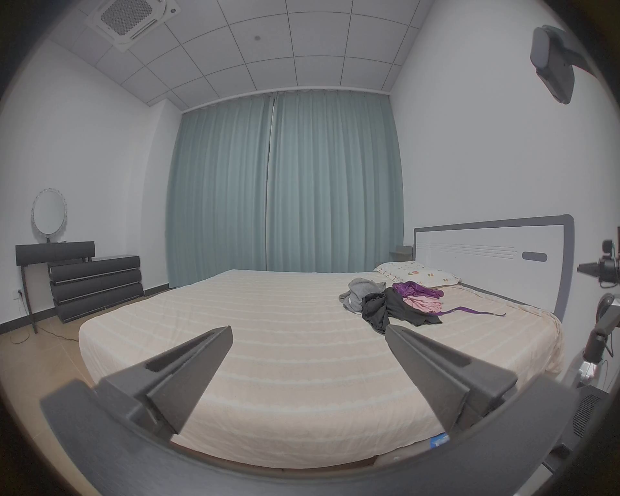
Comparing pixel x=253, y=119 with pixel x=424, y=322, the object at greater depth is pixel x=253, y=119.
The distance separating pixel x=233, y=199 and pixel x=253, y=119 is roughly 1.17 m.
From the lens, pixel x=318, y=215 is about 1.95 m away.
Going straight from pixel x=359, y=140 to pixel x=318, y=215 covers 1.14 m.
